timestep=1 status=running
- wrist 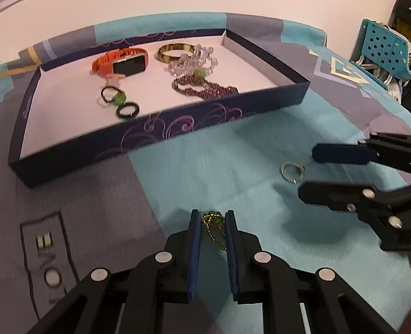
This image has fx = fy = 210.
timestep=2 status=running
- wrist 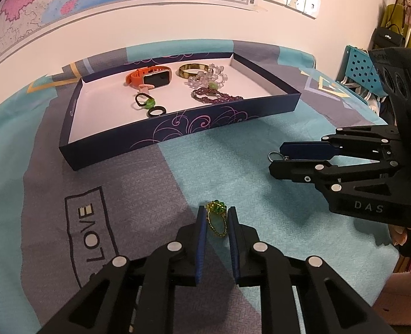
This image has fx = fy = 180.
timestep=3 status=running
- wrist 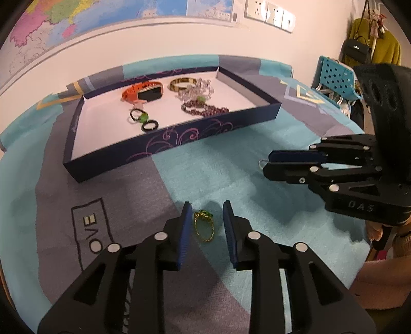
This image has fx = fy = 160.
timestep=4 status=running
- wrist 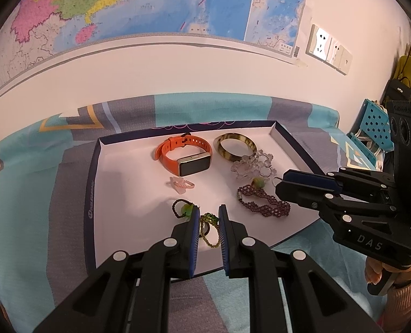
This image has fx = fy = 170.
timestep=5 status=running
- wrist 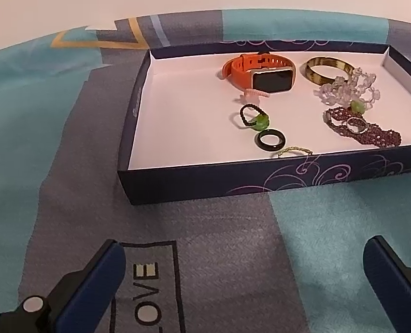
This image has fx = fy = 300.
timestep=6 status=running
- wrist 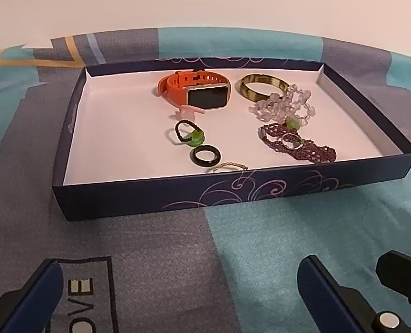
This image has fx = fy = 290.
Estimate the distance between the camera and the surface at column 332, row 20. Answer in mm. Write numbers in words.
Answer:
four hundred two millimetres
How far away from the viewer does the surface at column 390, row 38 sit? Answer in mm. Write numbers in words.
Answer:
four hundred thirty-seven millimetres
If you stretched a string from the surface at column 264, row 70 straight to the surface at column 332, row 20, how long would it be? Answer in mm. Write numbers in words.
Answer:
one hundred ninety-five millimetres
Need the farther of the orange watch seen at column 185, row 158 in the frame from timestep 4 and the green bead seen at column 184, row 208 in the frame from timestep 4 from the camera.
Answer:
the orange watch
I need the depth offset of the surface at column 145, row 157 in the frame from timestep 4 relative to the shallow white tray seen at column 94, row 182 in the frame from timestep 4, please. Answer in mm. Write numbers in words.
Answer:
fifty-eight millimetres
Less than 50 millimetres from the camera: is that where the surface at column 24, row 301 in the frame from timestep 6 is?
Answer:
no
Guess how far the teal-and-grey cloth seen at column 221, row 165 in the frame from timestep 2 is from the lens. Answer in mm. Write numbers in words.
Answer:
one hundred sixty-one millimetres
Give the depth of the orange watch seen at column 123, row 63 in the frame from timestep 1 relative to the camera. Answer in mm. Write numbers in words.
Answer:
two hundred seven millimetres
